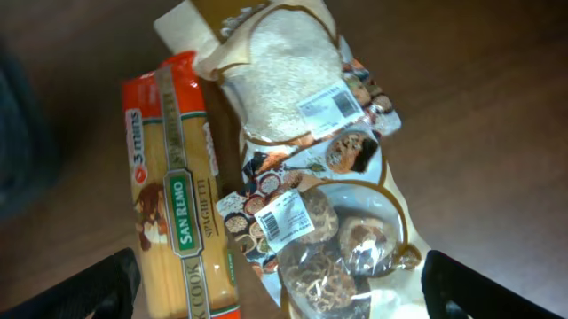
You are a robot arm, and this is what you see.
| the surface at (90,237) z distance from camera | 30.7 cm |
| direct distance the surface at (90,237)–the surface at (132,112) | 14.7 cm |
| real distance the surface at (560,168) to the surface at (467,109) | 8.8 cm |
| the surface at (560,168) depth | 24.4 cm |
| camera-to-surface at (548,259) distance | 23.6 cm |
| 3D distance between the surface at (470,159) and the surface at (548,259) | 9.9 cm |
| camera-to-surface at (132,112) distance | 27.7 cm |
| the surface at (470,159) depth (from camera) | 25.7 cm |
